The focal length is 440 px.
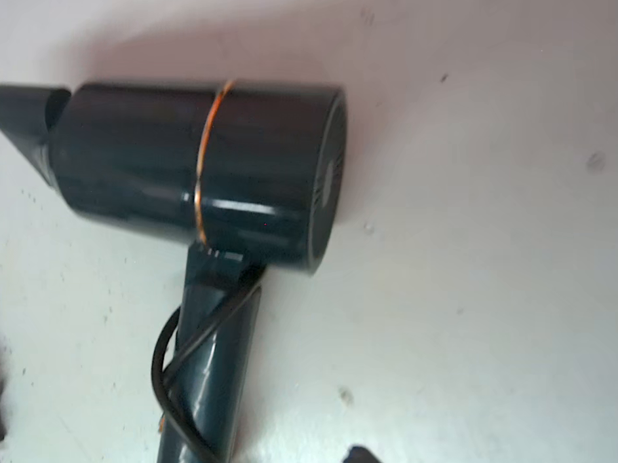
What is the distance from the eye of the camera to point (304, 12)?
0.21 m

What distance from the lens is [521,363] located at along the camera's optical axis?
0.668 feet

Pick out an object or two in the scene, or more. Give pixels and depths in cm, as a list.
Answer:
- dark teal dryer (179, 157): 15.7 cm

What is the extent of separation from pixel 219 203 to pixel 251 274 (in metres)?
0.04

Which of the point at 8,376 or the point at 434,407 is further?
the point at 8,376

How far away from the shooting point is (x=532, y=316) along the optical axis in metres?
0.20

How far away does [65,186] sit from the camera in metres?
0.17

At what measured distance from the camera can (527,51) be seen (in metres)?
0.20

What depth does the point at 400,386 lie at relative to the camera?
21.1 centimetres

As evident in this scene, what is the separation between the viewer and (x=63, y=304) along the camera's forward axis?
24.1 cm

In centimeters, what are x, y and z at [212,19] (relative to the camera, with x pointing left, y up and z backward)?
(4.9, 10.1, -21.7)

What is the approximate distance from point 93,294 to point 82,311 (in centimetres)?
1.3

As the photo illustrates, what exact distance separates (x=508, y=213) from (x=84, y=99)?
0.576ft

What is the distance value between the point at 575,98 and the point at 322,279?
11.2cm

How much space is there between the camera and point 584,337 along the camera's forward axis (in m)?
0.20

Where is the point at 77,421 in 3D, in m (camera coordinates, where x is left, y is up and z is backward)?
(0.140, -0.109, -0.242)

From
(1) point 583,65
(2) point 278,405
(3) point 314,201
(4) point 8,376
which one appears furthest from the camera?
(4) point 8,376

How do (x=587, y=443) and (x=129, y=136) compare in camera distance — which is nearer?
(x=129, y=136)
